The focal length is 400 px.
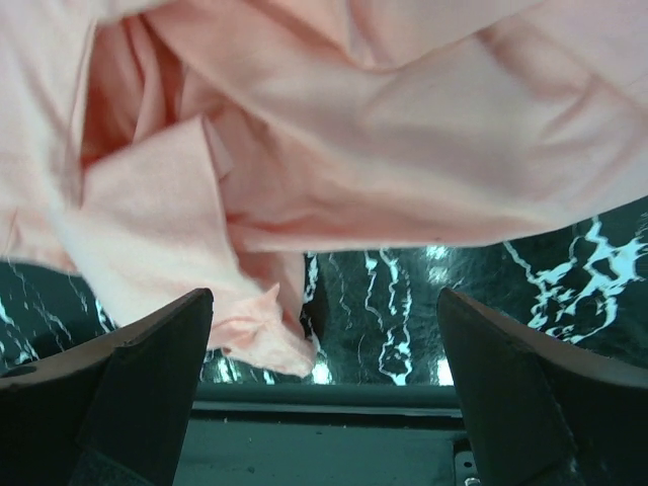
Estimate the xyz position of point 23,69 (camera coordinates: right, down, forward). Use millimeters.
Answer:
(-136, -80, 175)

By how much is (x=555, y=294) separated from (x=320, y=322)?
0.155 m

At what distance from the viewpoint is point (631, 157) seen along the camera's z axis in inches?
7.67

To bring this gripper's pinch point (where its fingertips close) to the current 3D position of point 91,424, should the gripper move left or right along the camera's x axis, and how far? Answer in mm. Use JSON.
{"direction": "left", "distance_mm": 43}

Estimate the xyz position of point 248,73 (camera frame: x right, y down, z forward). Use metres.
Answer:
(-0.040, -0.087, 0.198)

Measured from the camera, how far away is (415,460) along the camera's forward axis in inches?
12.67

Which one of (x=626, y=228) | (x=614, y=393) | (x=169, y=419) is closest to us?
(x=614, y=393)

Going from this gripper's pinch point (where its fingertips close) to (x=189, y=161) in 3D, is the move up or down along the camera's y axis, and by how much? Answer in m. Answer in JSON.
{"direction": "up", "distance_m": 0.061}

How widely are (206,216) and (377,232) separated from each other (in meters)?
0.094

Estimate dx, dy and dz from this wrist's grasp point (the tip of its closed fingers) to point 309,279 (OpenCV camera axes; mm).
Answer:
(-11, 3, 125)

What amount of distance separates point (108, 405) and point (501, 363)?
8.8cm

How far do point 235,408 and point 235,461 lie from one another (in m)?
0.061

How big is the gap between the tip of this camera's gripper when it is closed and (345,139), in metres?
0.096

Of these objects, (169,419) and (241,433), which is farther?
(241,433)

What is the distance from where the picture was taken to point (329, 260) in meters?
0.265

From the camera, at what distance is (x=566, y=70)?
185mm

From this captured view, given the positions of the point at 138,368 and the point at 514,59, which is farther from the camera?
the point at 514,59

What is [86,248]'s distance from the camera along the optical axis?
0.686ft

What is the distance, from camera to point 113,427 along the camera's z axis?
0.082m

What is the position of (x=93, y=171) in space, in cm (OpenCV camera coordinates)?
(-11.7, -3.8, 19.6)

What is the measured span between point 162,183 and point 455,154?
0.490ft

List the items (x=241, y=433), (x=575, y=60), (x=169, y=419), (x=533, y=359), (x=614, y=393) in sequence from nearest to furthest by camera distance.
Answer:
(x=614, y=393) < (x=533, y=359) < (x=169, y=419) < (x=575, y=60) < (x=241, y=433)

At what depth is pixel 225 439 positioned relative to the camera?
358 mm

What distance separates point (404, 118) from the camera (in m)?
0.203

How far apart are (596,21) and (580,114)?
4.1 cm

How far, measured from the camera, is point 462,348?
12.3cm

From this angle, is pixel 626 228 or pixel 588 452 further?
pixel 626 228
